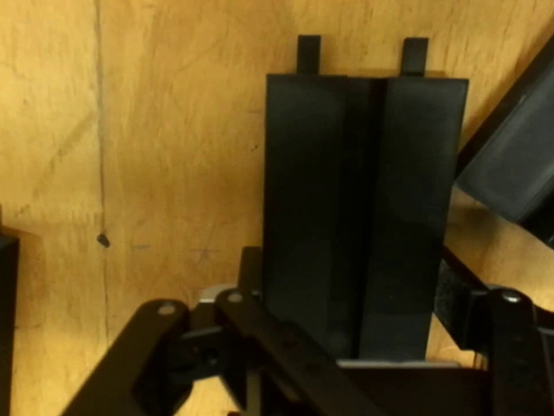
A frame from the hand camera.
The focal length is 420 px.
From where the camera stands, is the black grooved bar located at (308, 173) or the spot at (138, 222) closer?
black grooved bar located at (308, 173)
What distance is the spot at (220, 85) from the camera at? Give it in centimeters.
15.3
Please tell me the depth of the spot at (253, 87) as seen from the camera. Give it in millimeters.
152
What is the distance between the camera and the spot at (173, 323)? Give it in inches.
4.2
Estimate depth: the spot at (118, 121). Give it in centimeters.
16.0
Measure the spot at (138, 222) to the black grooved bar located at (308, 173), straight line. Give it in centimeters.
7.8
